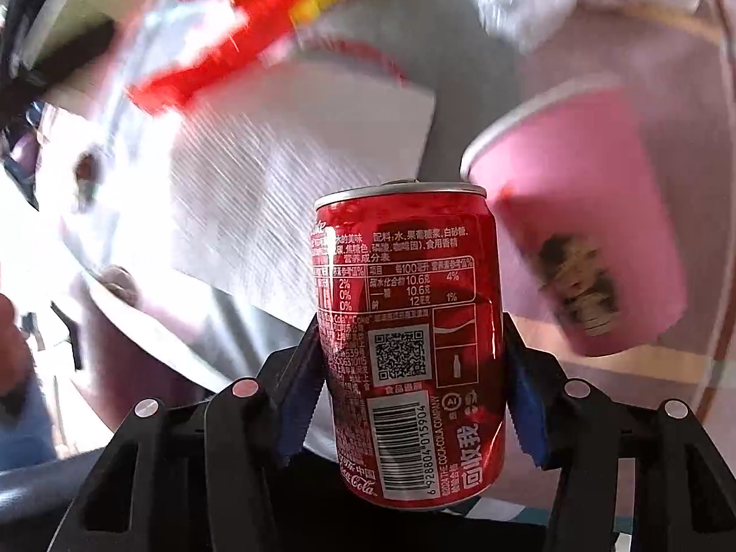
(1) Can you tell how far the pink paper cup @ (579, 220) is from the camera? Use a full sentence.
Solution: The pink paper cup @ (579, 220) is at a depth of 10.0cm.
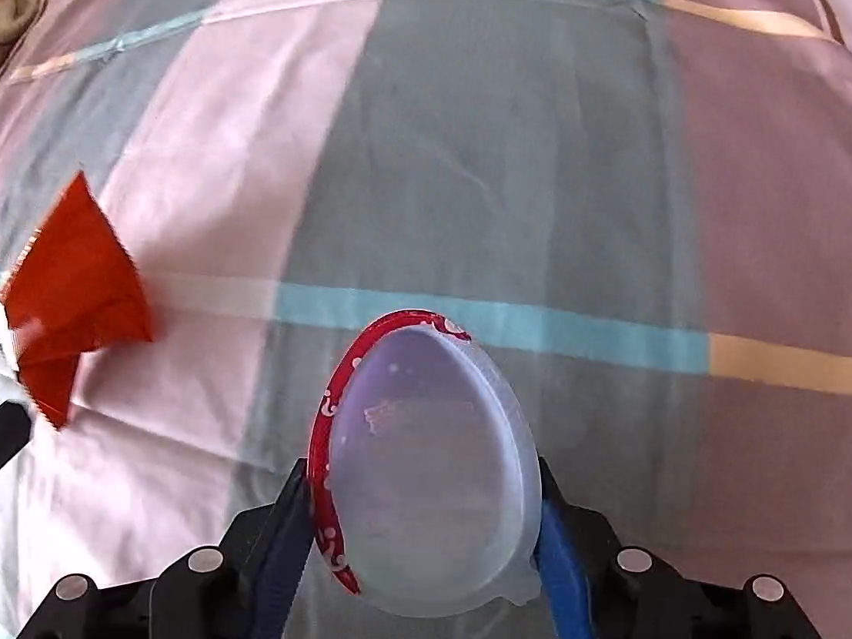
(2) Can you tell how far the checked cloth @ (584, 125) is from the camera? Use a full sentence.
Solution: The checked cloth @ (584, 125) is at a depth of 17.2cm.
